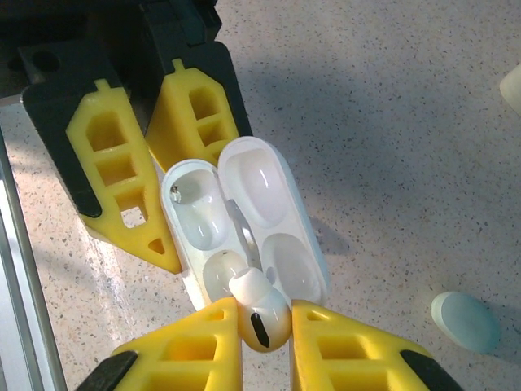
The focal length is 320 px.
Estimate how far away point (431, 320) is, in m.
0.314
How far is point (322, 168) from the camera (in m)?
0.349
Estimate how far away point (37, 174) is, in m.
0.336
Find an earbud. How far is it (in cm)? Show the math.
Location: (264, 313)
Edges: (252, 267), (271, 350)
Apparent span = √((271 - 252)² + (350 - 267)²) = 85 px
Real span ≈ 2.2 cm
Distance from the camera = focal length × real span / apparent span = 320 × 2.2 / 85 = 8.3 cm
